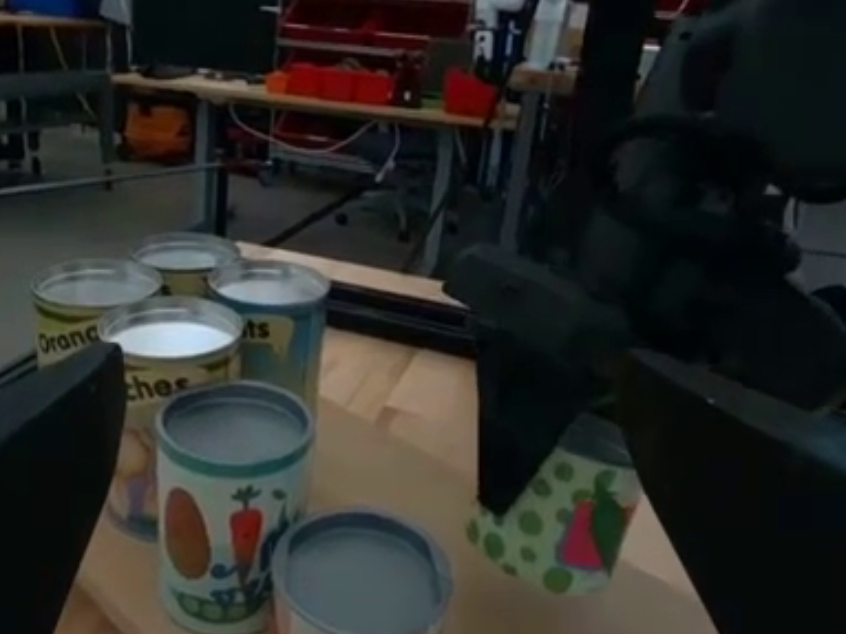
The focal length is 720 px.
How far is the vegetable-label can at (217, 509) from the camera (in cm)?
29.2
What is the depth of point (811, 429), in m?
0.078
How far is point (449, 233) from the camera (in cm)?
352.9
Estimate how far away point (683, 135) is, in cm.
22.3
